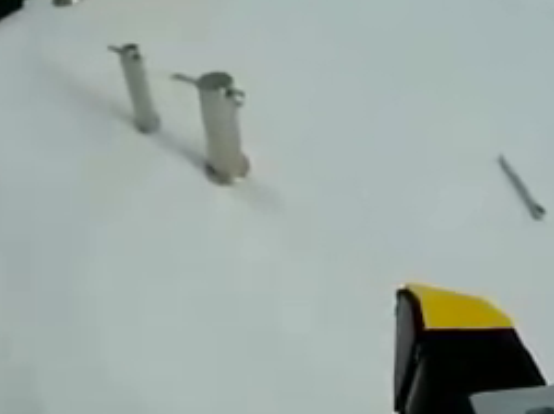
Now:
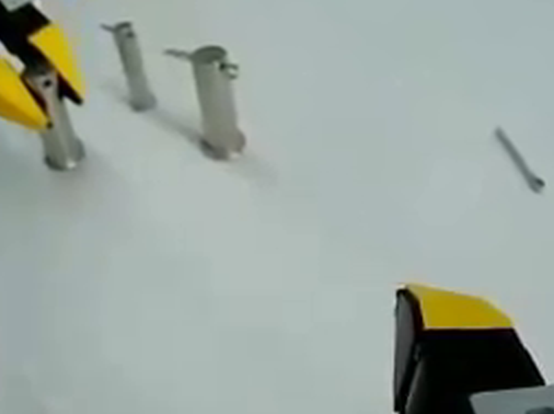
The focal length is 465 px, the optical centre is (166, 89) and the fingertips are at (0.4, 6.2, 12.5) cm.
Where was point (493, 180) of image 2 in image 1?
[494, 205]
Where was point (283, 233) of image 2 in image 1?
[285, 256]
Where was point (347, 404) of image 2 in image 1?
[345, 413]
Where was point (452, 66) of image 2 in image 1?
[455, 90]
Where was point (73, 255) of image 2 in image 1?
[76, 272]
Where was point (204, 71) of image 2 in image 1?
[210, 97]
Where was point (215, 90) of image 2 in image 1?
[221, 116]
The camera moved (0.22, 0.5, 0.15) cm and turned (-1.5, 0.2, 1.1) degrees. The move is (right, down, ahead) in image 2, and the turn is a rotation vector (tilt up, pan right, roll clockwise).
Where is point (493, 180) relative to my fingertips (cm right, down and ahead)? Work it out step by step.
In image 1: (494, 205)
Lens distortion: too large to triangulate
Depth ≈ 20.2 cm
Right of the camera ≈ 17.6 cm
Down from the camera ≈ 4.9 cm
Offset = (right, down, depth) − fingertips = (17.6, 4.9, 20.2) − (0.4, 6.2, 12.5) = (17.2, -1.3, 7.7) cm
If I closed now, would that point be between the fingertips? no
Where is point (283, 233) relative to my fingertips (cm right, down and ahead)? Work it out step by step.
In image 1: (285, 256)
Lens distortion: too large to triangulate
Depth ≈ 21.5 cm
Right of the camera ≈ 5.7 cm
Down from the camera ≈ 7.0 cm
Offset = (right, down, depth) − fingertips = (5.7, 7.0, 21.5) − (0.4, 6.2, 12.5) = (5.3, 0.8, 9.0) cm
If I closed now, would that point be between the fingertips? no
